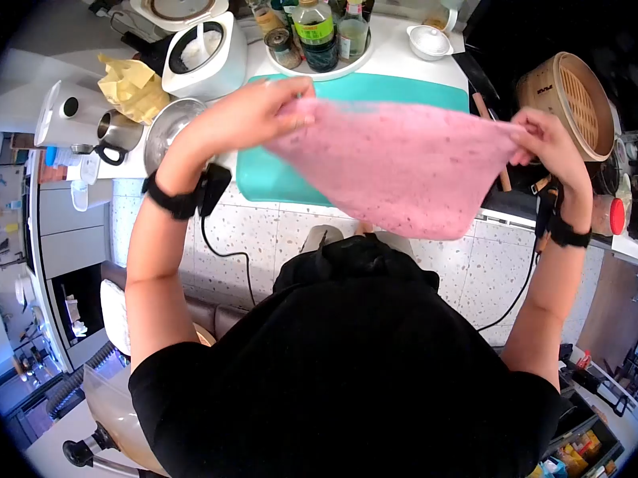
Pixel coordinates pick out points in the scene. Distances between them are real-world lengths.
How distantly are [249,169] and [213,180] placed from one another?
0.359 metres

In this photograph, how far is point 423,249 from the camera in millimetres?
1357

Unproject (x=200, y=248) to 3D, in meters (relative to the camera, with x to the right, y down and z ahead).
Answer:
(-0.829, 0.065, 1.572)

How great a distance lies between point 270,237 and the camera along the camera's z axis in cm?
146.8

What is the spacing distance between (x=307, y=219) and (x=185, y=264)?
0.984m

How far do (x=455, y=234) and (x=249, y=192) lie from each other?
0.510 metres

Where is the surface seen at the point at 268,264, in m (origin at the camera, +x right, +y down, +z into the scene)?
(-0.319, 0.161, 1.507)

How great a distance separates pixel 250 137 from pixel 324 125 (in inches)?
4.09

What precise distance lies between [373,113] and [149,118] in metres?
0.706

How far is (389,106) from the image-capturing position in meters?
0.263

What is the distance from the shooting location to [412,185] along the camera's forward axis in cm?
39.2

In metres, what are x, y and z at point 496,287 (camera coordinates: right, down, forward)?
(1.249, 0.348, 1.374)

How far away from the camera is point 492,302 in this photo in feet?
4.528

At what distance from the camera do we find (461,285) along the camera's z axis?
138.4 centimetres

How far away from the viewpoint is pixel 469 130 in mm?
257

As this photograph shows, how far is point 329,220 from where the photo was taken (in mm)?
1409

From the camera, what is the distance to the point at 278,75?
567mm
